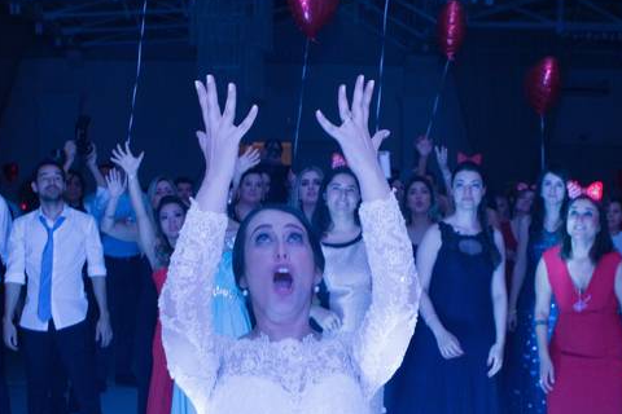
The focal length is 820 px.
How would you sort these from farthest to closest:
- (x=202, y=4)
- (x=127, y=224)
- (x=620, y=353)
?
(x=202, y=4), (x=127, y=224), (x=620, y=353)

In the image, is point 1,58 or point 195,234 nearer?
point 195,234

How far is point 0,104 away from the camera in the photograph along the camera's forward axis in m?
14.4

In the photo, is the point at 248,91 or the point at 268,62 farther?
the point at 268,62

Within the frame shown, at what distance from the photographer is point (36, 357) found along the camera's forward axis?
14.8ft

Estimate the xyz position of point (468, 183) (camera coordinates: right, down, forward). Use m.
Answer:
(0.74, -0.11, 3.79)

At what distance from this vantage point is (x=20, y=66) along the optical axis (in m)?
15.1

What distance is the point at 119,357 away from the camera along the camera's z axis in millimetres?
6395

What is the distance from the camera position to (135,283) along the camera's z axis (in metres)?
6.06

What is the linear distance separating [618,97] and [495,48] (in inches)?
107

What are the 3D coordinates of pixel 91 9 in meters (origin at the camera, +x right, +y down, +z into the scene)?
(-3.69, -3.32, 14.32)

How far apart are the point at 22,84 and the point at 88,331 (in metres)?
11.5

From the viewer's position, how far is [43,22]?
13684 millimetres

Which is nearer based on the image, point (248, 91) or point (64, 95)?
point (248, 91)

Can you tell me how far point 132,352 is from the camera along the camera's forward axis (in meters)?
6.28

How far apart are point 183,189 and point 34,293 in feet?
10.4

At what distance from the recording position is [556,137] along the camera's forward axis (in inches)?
587

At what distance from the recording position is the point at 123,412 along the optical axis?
5.65 meters

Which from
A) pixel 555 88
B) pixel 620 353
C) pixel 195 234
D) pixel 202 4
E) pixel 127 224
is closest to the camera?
pixel 195 234

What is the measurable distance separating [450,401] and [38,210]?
96.3 inches

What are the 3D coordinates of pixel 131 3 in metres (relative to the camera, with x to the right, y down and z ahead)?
(-2.93, -3.34, 13.91)

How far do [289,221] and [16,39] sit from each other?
13970 millimetres

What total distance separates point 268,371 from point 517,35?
13777 millimetres
